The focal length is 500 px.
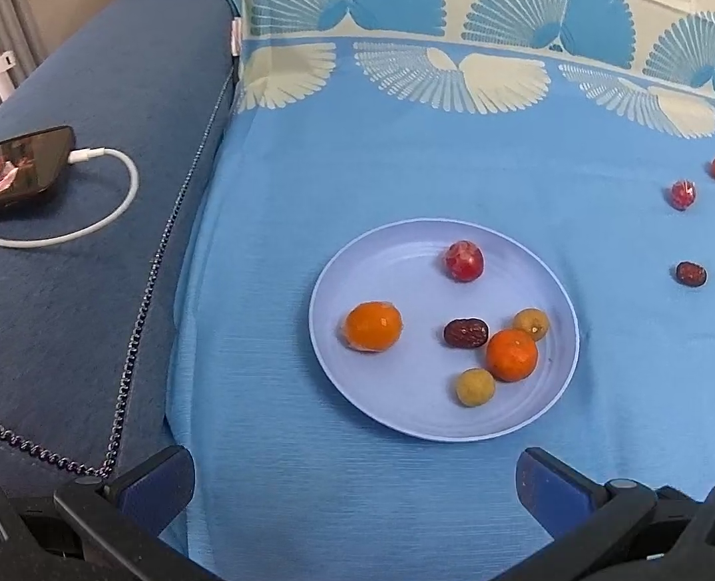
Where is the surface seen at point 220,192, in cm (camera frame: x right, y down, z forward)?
(-12.9, -9.4, 45.0)

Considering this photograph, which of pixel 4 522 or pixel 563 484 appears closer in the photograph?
pixel 4 522

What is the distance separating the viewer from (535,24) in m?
0.596

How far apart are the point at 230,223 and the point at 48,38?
0.764 metres

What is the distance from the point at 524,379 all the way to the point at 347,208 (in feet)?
0.735

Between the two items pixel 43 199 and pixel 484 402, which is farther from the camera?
pixel 484 402

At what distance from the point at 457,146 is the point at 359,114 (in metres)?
0.124

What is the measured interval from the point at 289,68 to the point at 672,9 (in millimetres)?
583

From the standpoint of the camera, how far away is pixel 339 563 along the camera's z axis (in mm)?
260

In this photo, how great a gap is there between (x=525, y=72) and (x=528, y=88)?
3.9 cm

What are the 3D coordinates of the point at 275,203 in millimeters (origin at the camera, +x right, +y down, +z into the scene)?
(-77, -82, 455)

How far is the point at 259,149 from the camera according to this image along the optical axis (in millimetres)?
510

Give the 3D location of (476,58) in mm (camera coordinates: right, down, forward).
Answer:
(165, -327, 626)

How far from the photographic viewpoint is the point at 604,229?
1.425 ft

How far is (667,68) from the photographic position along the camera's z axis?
612 mm

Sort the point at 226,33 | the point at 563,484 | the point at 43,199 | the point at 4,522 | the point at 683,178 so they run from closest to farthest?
1. the point at 4,522
2. the point at 563,484
3. the point at 43,199
4. the point at 683,178
5. the point at 226,33

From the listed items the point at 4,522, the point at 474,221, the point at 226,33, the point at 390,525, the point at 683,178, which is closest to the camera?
the point at 4,522

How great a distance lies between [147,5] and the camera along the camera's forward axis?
473mm

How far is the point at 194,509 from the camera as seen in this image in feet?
0.866

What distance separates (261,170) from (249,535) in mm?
349

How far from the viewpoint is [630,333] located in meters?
0.357

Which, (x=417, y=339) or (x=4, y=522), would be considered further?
(x=417, y=339)

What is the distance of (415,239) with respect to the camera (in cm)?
40.5
